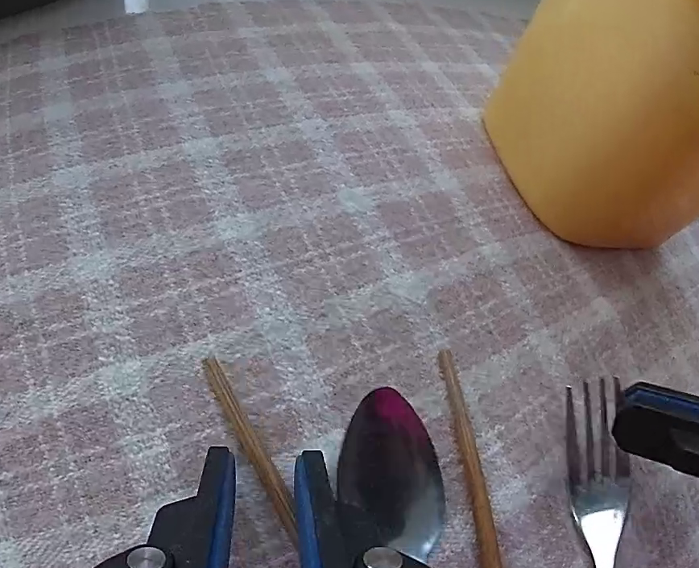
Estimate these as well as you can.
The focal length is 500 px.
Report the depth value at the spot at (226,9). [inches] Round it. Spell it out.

nine inches

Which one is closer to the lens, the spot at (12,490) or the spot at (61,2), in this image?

the spot at (12,490)

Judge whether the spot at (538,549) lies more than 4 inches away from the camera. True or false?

true

